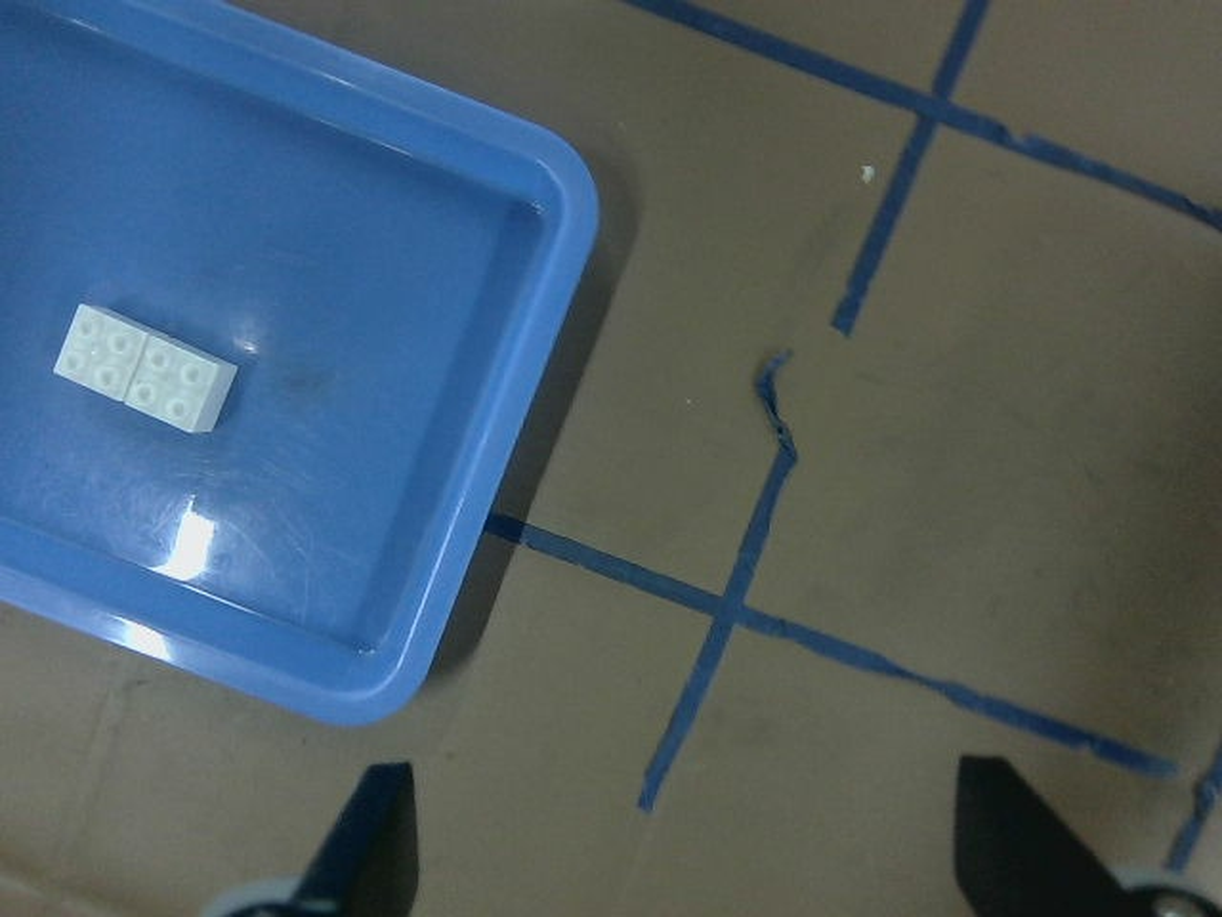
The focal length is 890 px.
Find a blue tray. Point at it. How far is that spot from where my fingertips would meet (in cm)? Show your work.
Where the fingertips would meet: pixel (680, 778), depth ≈ 16.0 cm
Blue tray: pixel (350, 230), depth ≈ 39.2 cm
Ahead = object depth - fingertip depth = 39.2 - 16.0 = 23.2 cm
Right of the fingertips ≈ -12.8 cm
Down from the fingertips ≈ -15.8 cm
Distance = √(ahead² + right² + down²) = √(23.2² + (-12.8)² + (-15.8)²) = 30.8 cm
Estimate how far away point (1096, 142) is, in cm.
38.5
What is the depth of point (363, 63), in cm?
35.6
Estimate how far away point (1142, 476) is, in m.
0.40
